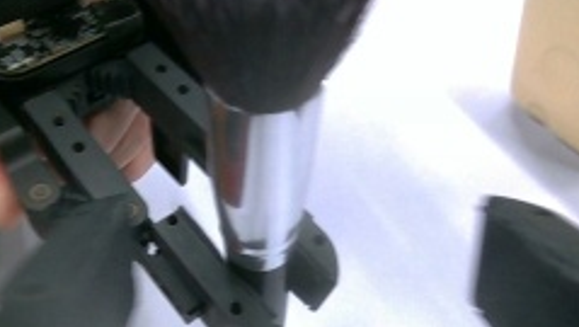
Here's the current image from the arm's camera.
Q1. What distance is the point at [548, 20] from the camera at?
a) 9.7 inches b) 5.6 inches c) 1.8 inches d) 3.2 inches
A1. a

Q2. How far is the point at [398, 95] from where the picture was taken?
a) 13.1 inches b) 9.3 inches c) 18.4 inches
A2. a

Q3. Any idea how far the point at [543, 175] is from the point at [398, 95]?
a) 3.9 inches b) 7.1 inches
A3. a

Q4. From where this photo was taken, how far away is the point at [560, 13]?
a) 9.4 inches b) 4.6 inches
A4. a

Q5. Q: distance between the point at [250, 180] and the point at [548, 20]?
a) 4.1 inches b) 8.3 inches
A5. b

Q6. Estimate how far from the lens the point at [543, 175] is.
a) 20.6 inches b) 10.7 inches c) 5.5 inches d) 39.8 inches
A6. b

